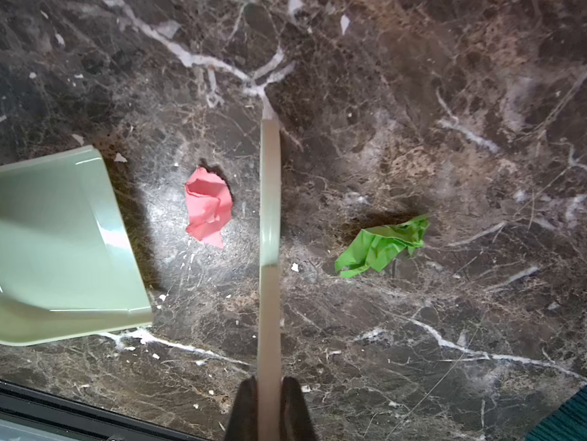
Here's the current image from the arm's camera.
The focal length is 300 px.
Operator: Need depth of the spot at [136, 324] from the camera.
1: 23.2 centimeters 2: 12.1 centimeters
Robot: 1
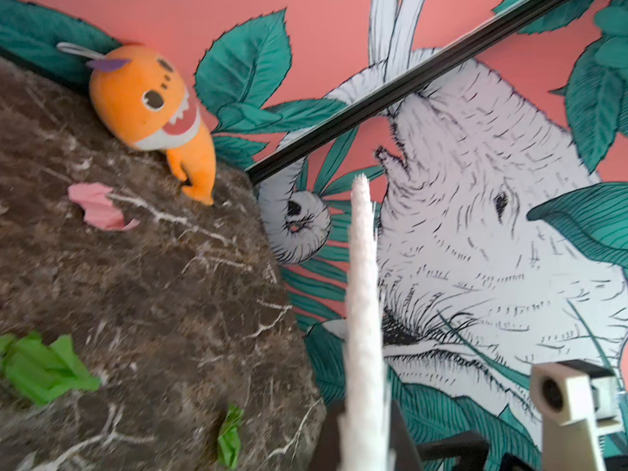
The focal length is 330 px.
Operator: Need depth of the spot at [303, 183] from the camera.
1: 81.3 centimeters 2: 54.5 centimeters
Robot: 1
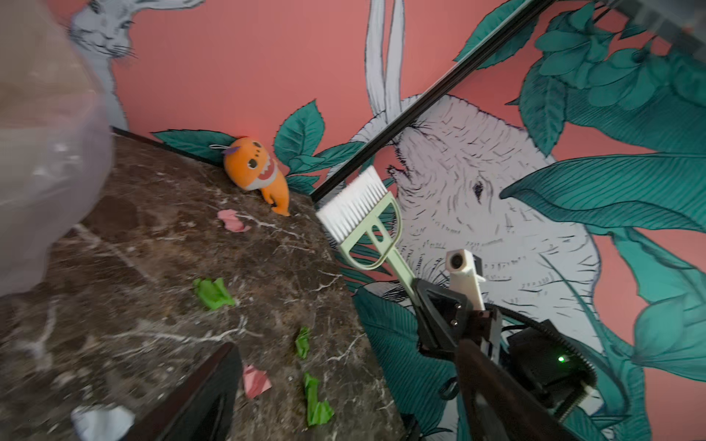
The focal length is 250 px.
Operator: Need depth of the spot at [187, 279] from the camera.
1: 63.3 centimeters 2: 97.0 centimeters 3: 41.3 centimeters 4: 148.7 centimeters
Robot: 3
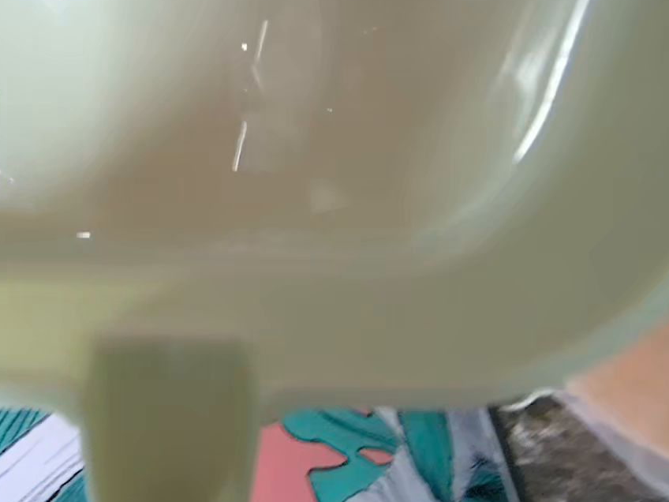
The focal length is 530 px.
Operator: Need depth of the spot at [523, 435] from the camera.
1: 109.2 centimeters 2: 51.4 centimeters
Robot: 2
